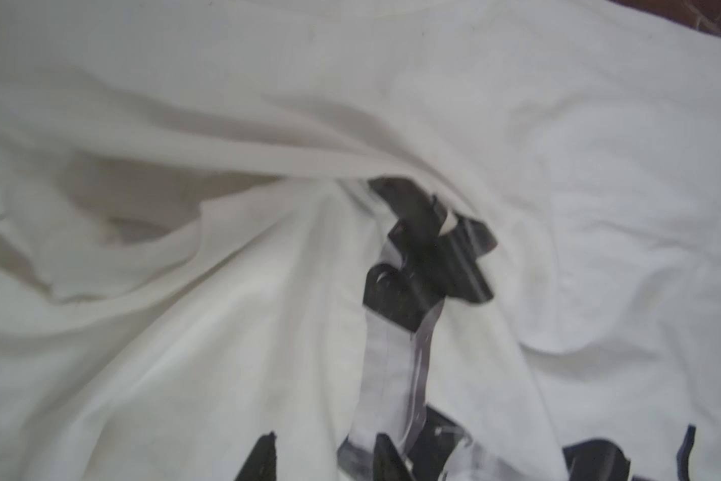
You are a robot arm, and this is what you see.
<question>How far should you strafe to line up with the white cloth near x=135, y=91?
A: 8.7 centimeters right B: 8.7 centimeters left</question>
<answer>B</answer>
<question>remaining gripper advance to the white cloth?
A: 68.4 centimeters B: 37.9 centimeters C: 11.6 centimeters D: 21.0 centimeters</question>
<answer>C</answer>
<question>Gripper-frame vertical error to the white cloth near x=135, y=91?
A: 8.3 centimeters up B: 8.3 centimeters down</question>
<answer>A</answer>
